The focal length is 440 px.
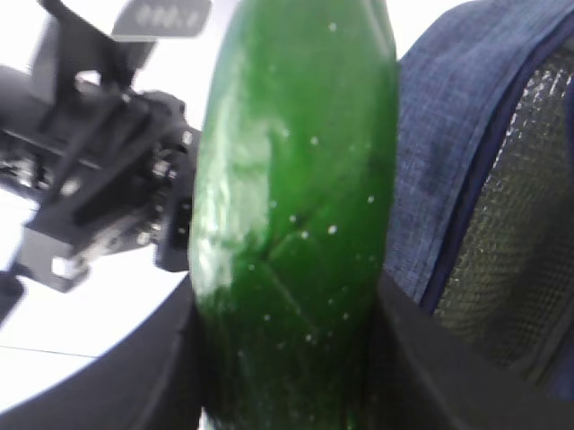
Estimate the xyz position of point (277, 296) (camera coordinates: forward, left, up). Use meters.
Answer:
(0.081, 0.002, -0.018)

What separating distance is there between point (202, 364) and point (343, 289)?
0.035m

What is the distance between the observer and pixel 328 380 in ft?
0.292

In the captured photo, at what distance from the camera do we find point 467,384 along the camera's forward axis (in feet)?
0.217

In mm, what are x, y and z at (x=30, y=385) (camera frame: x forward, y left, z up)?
(1427, 831, -603)

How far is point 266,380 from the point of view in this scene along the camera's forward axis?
0.087 m

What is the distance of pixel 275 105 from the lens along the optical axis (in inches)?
2.90

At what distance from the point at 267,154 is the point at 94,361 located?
45mm

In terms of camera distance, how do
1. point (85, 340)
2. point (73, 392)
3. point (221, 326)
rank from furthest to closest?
point (85, 340) > point (221, 326) > point (73, 392)

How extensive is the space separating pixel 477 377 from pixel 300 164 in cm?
4.4

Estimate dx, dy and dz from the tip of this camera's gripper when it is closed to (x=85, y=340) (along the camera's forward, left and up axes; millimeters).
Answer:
(1267, 635, -420)

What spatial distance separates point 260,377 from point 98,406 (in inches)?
1.35

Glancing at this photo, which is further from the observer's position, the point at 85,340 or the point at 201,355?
the point at 85,340

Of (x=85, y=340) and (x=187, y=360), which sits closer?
(x=187, y=360)

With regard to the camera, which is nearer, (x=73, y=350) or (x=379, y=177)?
(x=379, y=177)

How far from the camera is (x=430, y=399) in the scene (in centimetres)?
6.2

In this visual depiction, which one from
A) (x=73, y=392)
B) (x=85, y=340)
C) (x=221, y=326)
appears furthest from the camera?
(x=85, y=340)

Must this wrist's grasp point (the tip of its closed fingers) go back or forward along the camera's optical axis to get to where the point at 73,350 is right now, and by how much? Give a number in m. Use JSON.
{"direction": "forward", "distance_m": 1.281}

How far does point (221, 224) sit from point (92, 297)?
1.369 metres

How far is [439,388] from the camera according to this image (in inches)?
2.55

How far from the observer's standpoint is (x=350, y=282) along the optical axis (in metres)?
0.084

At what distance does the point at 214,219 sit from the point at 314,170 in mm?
21

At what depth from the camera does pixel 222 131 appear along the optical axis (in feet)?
0.251

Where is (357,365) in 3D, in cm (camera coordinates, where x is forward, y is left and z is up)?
(9.4, -1.4, -3.6)

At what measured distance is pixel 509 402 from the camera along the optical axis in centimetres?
6.1

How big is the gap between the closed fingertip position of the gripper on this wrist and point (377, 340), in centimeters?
3.5

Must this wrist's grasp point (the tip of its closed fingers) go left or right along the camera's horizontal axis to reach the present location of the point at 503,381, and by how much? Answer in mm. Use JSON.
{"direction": "right", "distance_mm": 34}
